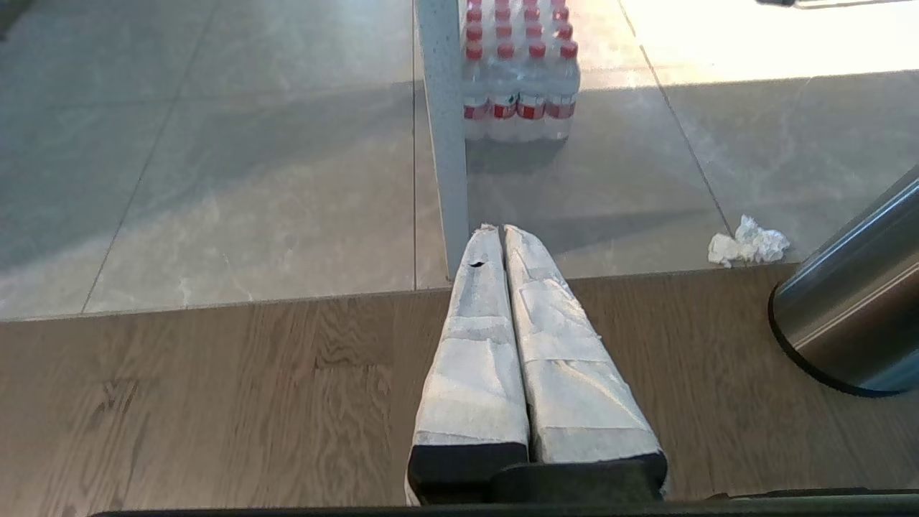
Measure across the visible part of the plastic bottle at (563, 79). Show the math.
Actual size ≈ 20.7 cm
Opposite edges: (560, 139), (565, 41)
Apparent size = sqrt((565 - 560)^2 + (139 - 41)^2) = 98 px
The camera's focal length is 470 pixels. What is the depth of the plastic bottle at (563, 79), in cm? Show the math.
Depth = focal length * actual size / apparent size = 470 * 20.7 / 98 = 99.3 cm
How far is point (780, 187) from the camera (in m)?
0.97
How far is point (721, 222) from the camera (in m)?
0.93
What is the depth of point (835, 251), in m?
0.67
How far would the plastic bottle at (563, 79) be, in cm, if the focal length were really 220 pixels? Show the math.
Depth = focal length * actual size / apparent size = 220 * 20.7 / 98 = 46.5 cm
